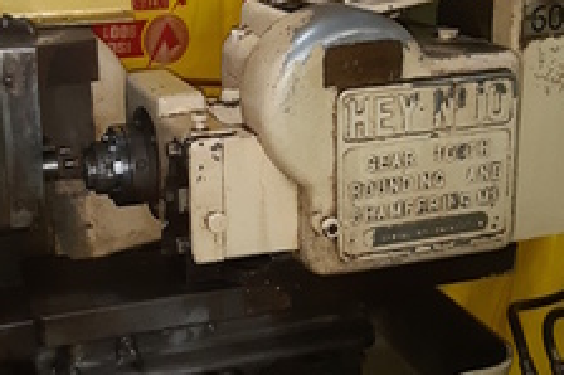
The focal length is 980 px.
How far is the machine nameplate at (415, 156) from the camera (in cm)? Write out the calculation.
Endpoints: (426, 80), (426, 258)
True size ≈ 28.3 cm
Size in the image = 258 − 80 = 178 px
Depth = focal length × true size ÷ size in the image = 980 × 28.3 ÷ 178 = 155.8 cm
